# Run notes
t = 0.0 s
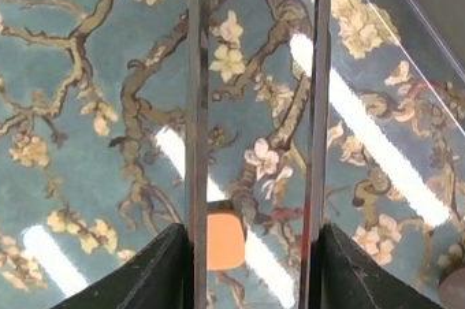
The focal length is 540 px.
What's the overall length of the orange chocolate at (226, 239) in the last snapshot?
32 millimeters
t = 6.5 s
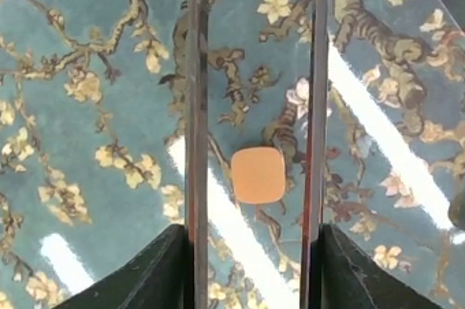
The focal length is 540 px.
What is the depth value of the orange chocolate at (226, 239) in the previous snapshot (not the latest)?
246 millimeters
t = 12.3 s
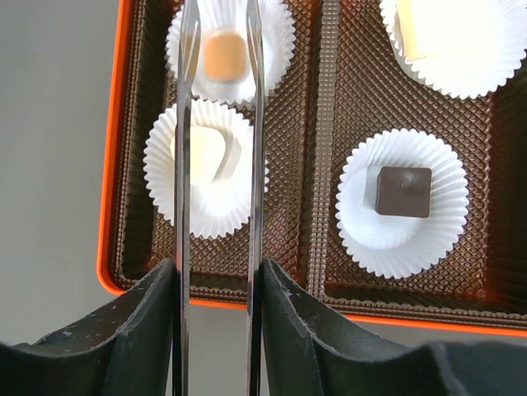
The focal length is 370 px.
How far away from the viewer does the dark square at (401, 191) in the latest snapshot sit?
198 millimeters
